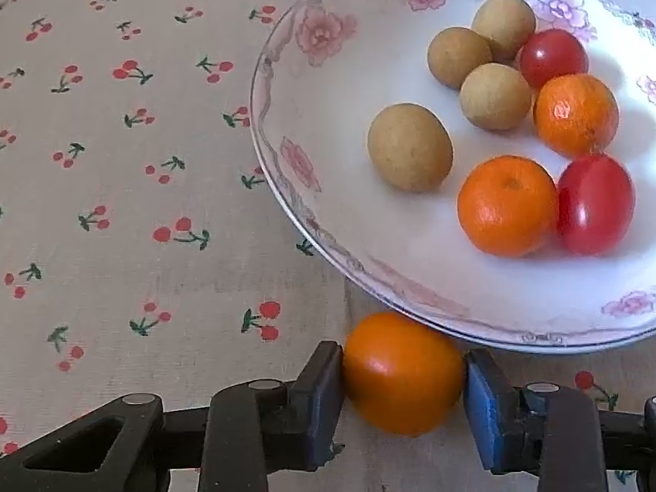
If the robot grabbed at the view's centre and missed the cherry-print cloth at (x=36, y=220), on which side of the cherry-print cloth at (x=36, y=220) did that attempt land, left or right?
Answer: right
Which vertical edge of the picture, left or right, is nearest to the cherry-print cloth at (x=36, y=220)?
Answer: left
